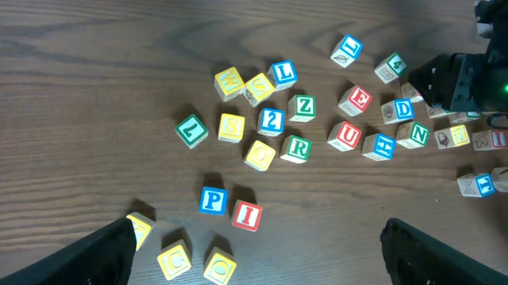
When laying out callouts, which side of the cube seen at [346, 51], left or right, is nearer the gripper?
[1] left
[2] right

1

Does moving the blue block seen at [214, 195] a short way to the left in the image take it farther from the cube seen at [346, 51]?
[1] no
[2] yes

2

